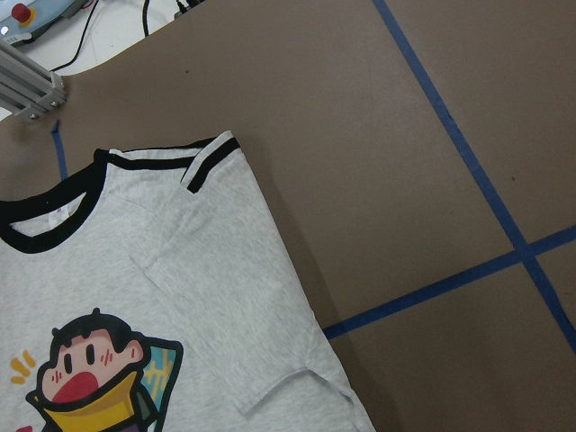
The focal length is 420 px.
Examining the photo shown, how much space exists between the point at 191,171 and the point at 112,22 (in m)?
0.439

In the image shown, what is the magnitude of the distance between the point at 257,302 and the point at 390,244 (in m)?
0.126

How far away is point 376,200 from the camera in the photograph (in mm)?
369

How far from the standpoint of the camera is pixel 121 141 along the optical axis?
0.477 metres

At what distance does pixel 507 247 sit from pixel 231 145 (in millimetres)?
258

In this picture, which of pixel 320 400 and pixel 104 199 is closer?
pixel 320 400

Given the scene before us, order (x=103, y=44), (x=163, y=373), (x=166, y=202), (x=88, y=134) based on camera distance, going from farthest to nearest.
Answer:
1. (x=103, y=44)
2. (x=88, y=134)
3. (x=166, y=202)
4. (x=163, y=373)

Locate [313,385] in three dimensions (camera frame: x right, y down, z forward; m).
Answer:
(0.020, 0.141, 0.344)

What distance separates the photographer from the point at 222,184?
0.398 meters

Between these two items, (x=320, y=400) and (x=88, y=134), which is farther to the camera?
(x=88, y=134)

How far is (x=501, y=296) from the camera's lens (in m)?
0.320

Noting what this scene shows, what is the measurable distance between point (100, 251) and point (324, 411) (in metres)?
0.282

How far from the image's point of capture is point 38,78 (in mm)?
473

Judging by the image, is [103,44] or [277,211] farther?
[103,44]

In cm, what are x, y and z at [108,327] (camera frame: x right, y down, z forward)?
(-18.2, 11.3, 41.9)

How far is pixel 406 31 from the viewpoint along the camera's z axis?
1.322 feet

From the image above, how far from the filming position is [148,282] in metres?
0.418

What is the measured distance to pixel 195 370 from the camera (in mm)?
378

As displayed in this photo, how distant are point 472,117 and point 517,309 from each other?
16.4cm

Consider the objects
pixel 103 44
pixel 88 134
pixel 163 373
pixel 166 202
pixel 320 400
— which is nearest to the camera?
pixel 320 400

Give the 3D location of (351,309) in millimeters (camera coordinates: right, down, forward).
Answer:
(53, 80, 351)

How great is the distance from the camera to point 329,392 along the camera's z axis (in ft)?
1.110

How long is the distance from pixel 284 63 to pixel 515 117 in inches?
8.93
